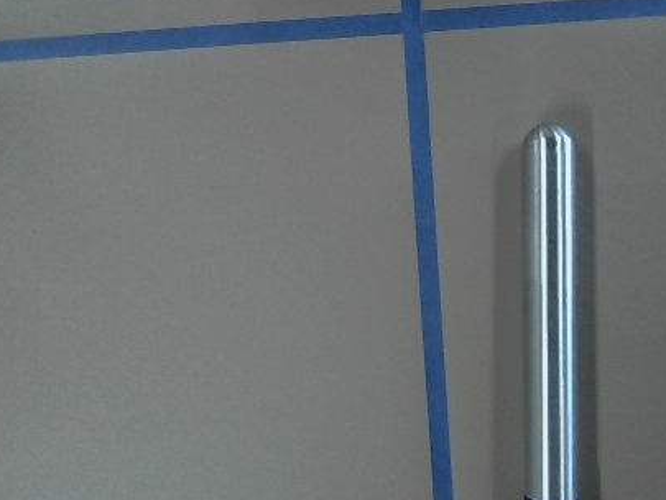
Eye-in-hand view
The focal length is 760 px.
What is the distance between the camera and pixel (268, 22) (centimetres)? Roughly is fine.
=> 37
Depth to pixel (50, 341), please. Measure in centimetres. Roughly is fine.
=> 39
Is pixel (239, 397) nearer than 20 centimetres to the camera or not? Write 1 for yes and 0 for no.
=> 0
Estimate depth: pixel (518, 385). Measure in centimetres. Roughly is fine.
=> 36
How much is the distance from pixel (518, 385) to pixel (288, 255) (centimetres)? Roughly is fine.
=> 13
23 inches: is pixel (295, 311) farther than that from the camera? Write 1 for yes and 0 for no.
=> 0
